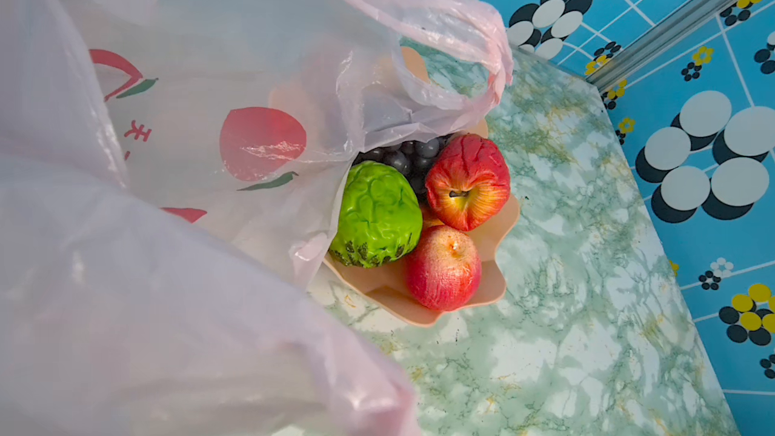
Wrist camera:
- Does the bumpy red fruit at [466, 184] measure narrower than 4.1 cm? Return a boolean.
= False
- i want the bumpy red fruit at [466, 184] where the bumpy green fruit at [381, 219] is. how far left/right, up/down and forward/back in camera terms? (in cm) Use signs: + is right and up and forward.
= -6.3, -2.4, -3.8
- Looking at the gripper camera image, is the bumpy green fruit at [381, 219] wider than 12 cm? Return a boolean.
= False
